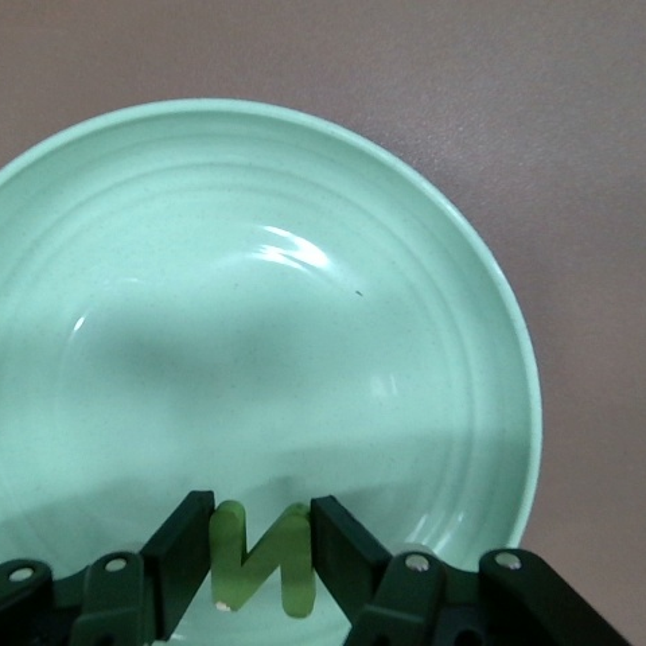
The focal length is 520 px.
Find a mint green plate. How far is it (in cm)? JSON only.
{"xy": [221, 296], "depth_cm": 17.3}
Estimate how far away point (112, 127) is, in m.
0.146
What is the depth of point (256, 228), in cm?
17.0
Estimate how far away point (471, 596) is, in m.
0.101
